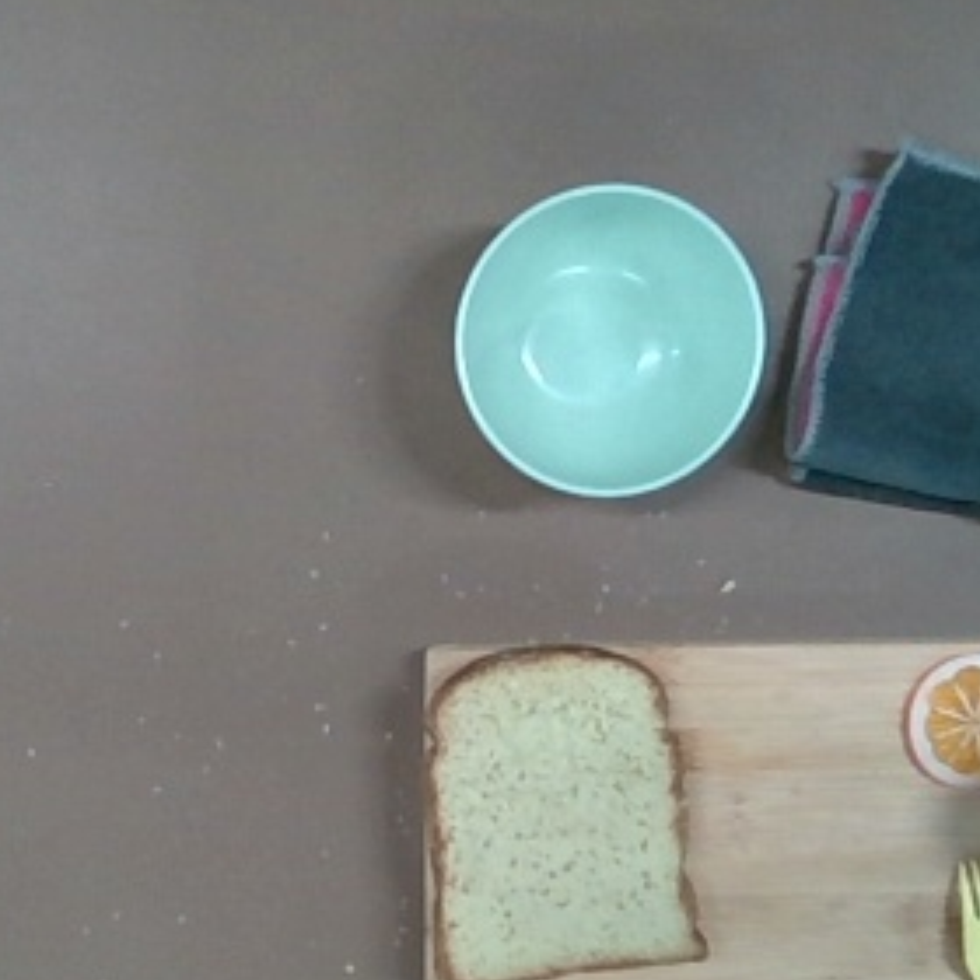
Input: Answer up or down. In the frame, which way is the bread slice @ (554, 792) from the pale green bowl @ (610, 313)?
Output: Down.
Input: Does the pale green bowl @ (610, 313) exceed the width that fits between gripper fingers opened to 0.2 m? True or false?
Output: False.
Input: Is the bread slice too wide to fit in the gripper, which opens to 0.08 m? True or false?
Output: True.
